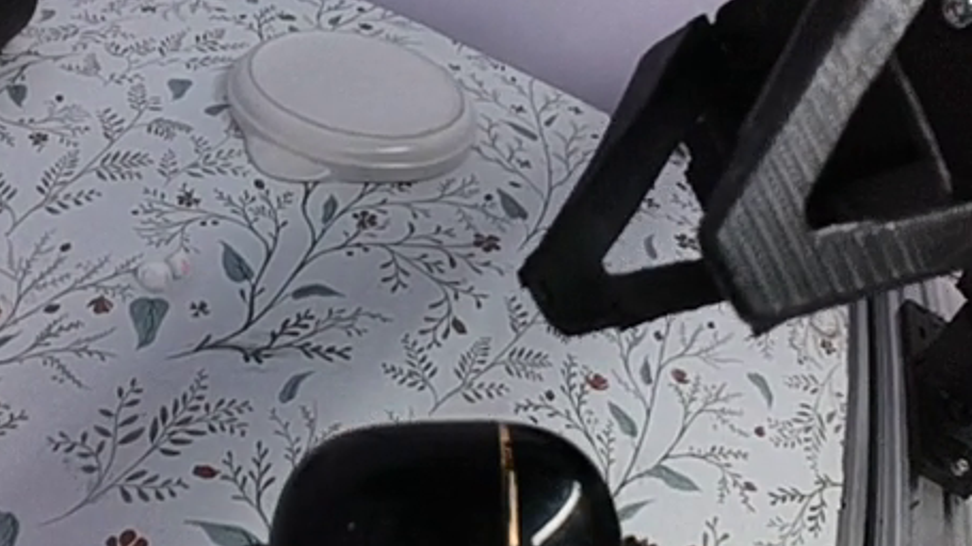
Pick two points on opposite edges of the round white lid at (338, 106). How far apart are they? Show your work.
Actual span ≈ 17.0 cm
Edges: (229, 106), (470, 106)
Span in pixels = 470 - 229 = 241 px
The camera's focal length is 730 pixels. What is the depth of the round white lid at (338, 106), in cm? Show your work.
Distance from the camera = focal length * actual span / span in pixels = 730 * 17.0 / 241 = 51.5 cm
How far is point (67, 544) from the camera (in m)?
0.226
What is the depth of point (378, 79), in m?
0.518
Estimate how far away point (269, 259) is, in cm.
38.3
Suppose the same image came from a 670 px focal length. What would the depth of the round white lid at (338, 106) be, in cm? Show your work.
Distance from the camera = focal length * actual span / span in pixels = 670 * 17.0 / 241 = 47.3 cm
